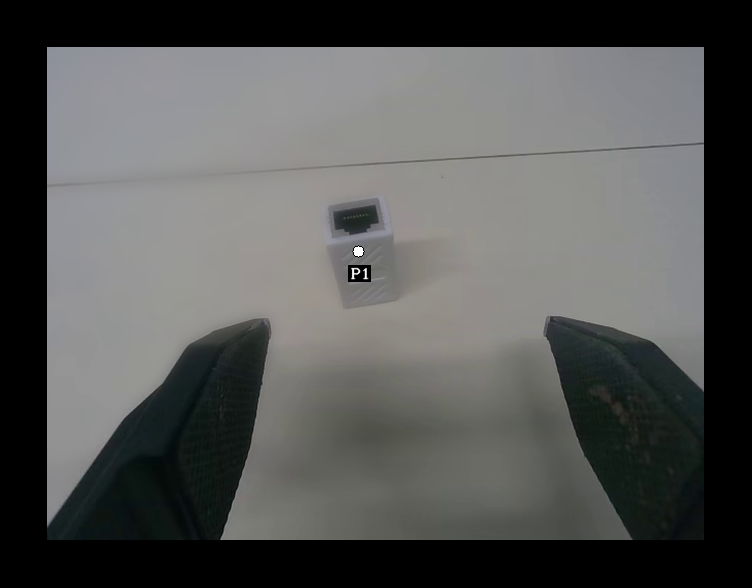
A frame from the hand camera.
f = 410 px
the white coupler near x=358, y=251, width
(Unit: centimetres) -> around 2.0 centimeters
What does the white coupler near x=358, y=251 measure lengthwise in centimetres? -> around 3.7 centimeters
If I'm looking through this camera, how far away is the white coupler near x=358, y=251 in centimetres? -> around 12.4 centimeters
